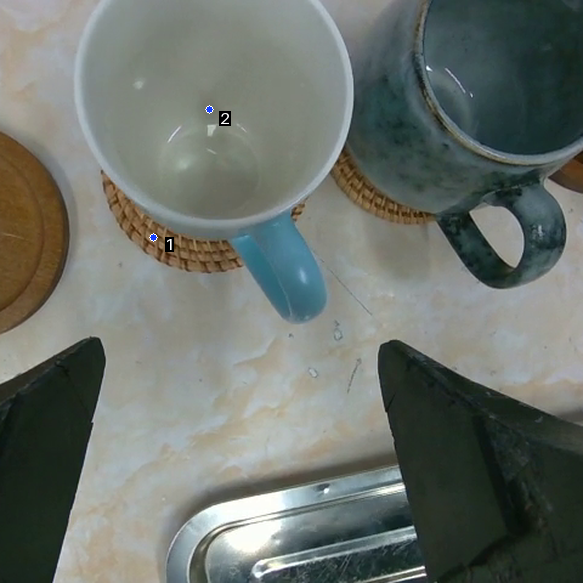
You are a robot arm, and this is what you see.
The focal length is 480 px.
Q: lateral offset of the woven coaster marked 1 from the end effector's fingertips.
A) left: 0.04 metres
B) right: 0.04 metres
A
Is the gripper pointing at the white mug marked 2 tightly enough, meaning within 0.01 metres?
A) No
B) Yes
A
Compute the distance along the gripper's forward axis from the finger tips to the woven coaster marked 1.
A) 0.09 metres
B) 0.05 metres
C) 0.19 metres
A
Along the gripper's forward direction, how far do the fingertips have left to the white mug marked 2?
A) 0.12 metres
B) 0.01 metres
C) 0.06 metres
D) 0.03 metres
A
